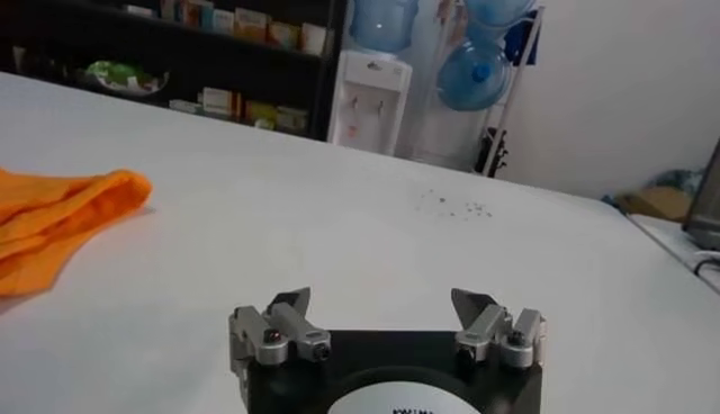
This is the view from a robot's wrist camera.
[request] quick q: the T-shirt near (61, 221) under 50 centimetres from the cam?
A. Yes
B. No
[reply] A
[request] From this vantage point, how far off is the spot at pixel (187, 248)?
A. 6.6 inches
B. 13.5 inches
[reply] B
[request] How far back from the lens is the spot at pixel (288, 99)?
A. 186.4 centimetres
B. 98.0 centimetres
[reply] A
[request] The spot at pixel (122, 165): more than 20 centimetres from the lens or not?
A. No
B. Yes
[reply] B
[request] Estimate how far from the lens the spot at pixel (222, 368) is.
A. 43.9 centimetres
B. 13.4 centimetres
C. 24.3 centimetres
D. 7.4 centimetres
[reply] C
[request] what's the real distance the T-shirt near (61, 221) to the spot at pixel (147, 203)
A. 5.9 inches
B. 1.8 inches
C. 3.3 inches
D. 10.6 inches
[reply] C
